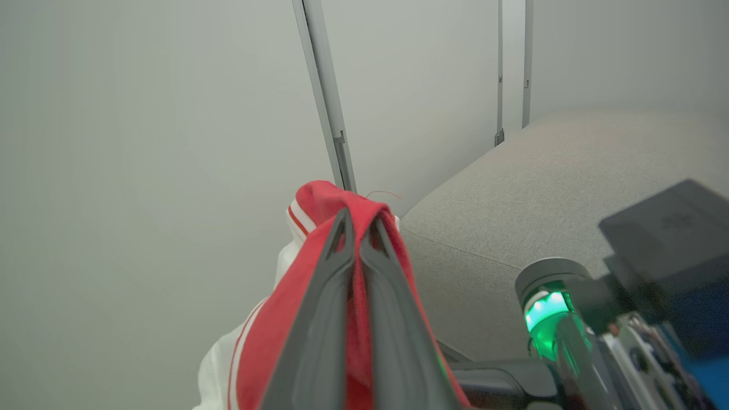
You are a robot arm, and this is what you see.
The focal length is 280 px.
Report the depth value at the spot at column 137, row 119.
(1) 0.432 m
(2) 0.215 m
1
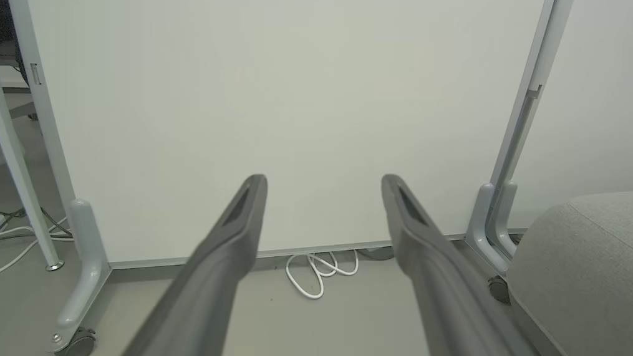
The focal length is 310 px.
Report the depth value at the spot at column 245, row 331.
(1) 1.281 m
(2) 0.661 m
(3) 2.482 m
2
